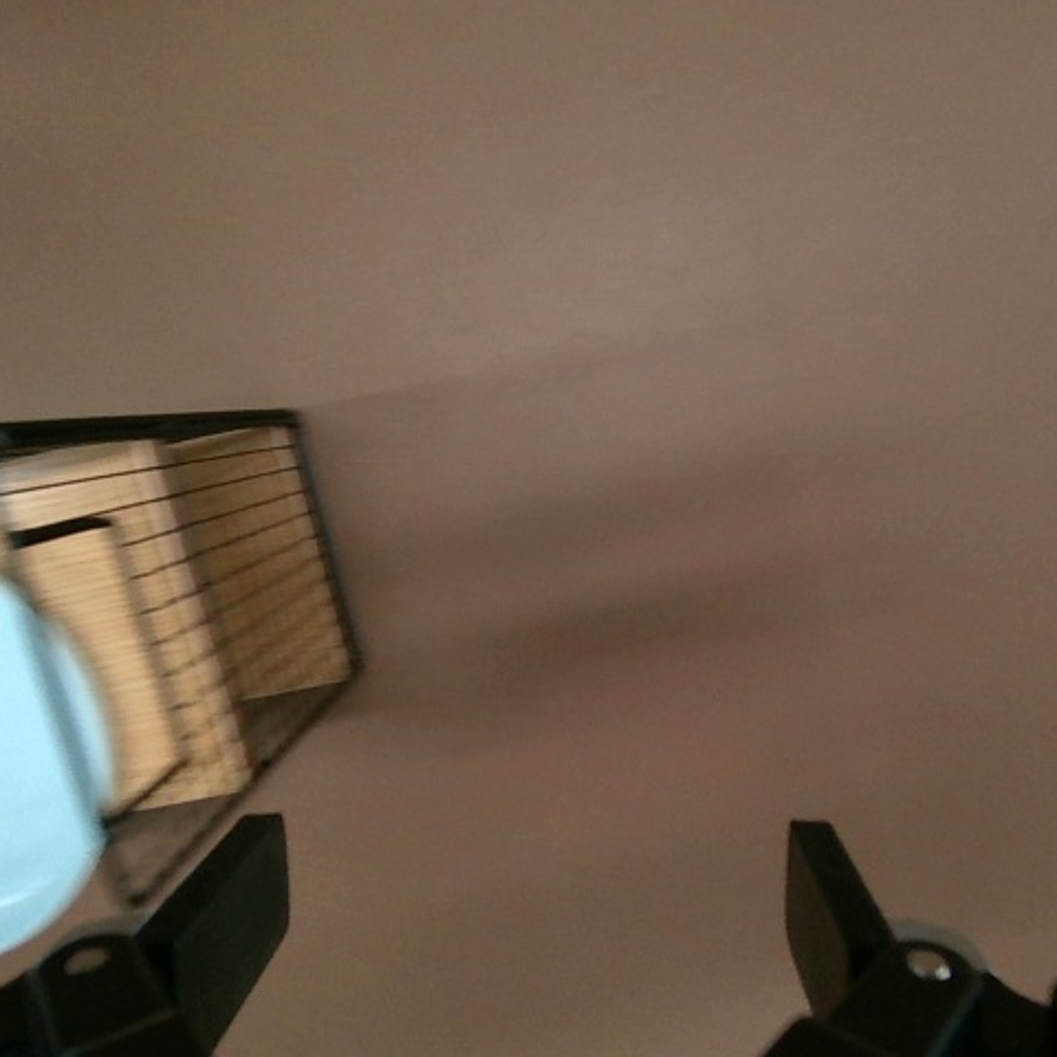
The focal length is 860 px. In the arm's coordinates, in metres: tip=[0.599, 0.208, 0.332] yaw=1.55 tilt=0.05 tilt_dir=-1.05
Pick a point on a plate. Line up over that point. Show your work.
Plate: pixel (3, 771)
Where the gripper would land: (601, 553)
Offset right in the picture: about -0.238 m
Offset up in the picture: about -0.058 m
Picture right, in the arm's axes = (cos(yaw), sin(yaw)) = (cos(1.55), sin(1.55)) = (0.021, 1.000)
Picture up, in the arm's axes = (-sin(yaw), cos(yaw)) = (-1.000, 0.021)
Move = offset right * picture right + offset up * picture up = -0.238 * (0.021, 1.000) + (-0.058) * (-1.000, 0.021) = (0.053, -0.239) m
Target = tip + move = (0.599, 0.208) + (0.053, -0.239) = (0.652, -0.031) m
Distance to move = sqrt(0.053^2 + (-0.239)^2) = 0.245 m
Lined up to begin with (within 0.02 m)? 0.245 >= 0.02, so no
